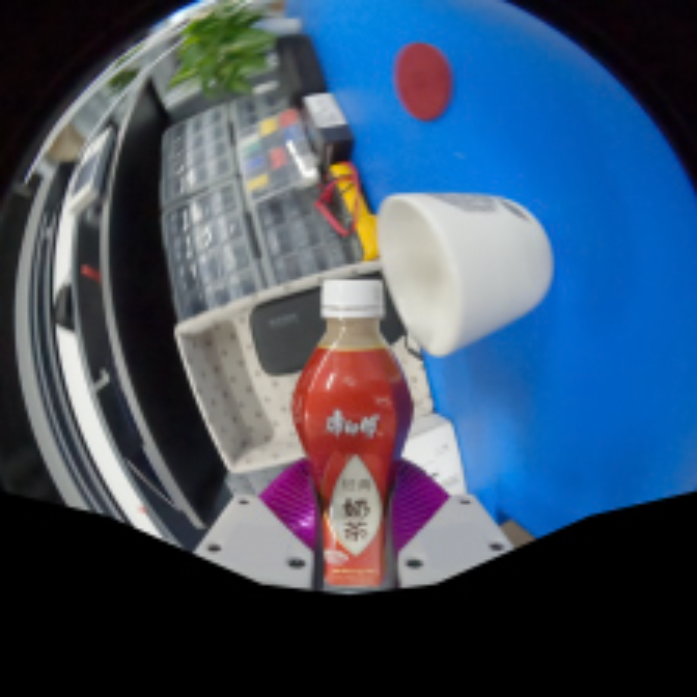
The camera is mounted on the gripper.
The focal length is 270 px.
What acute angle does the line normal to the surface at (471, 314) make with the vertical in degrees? 86
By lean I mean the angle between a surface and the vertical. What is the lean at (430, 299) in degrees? 12
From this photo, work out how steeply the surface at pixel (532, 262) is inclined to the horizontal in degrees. 82
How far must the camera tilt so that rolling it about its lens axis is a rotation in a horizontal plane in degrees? 85
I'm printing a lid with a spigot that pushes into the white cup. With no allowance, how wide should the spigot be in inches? 3
